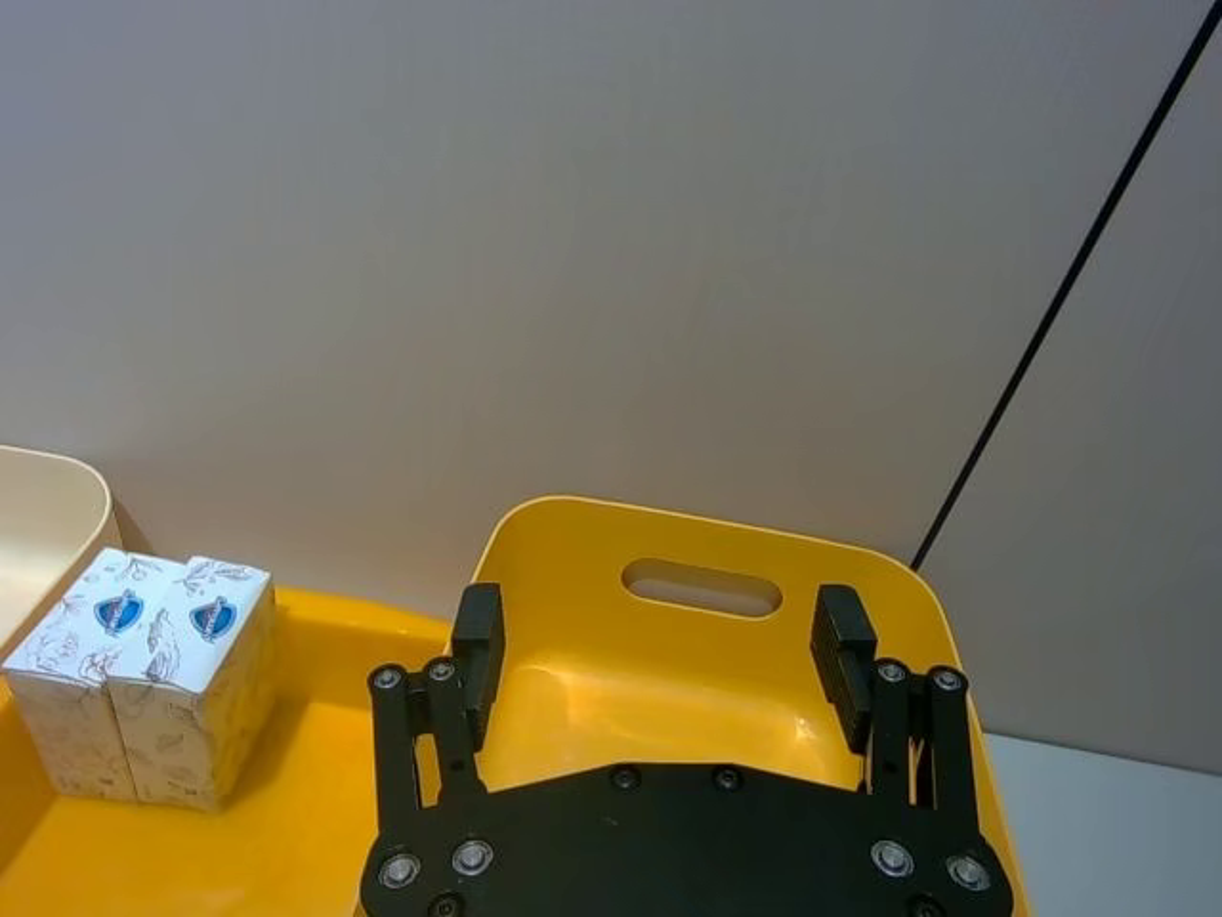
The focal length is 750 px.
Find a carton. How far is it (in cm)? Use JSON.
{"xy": [193, 692], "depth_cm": 27.1}
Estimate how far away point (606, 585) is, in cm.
38.0
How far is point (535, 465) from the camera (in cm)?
34.7
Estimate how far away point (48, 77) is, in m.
0.263
